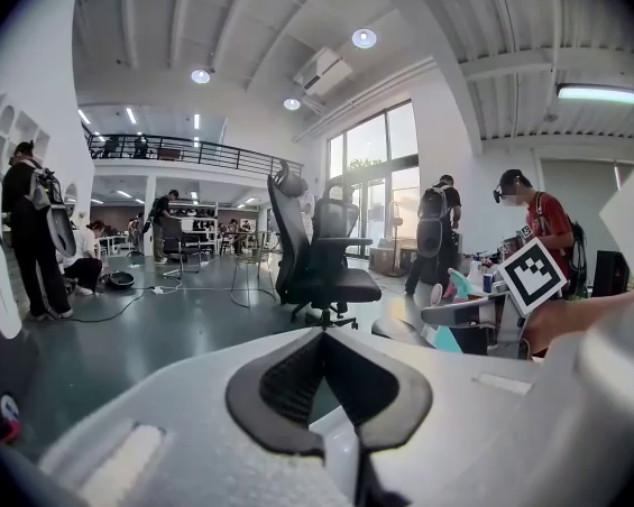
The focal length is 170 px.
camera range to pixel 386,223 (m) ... 4.09
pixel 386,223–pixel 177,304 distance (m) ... 4.36
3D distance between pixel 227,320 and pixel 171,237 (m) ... 1.88
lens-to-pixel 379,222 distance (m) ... 4.30
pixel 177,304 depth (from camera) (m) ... 1.44
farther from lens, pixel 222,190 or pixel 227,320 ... pixel 222,190
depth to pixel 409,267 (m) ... 3.20
